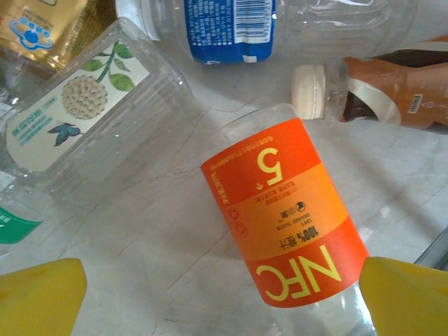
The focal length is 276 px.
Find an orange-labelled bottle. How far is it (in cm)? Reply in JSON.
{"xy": [287, 224], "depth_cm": 11.7}
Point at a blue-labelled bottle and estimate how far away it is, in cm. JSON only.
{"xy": [231, 23], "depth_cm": 14.0}
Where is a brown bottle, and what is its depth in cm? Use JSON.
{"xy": [392, 92], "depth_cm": 14.2}
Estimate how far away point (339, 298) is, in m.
0.164
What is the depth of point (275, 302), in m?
0.124
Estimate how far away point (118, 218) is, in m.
0.181
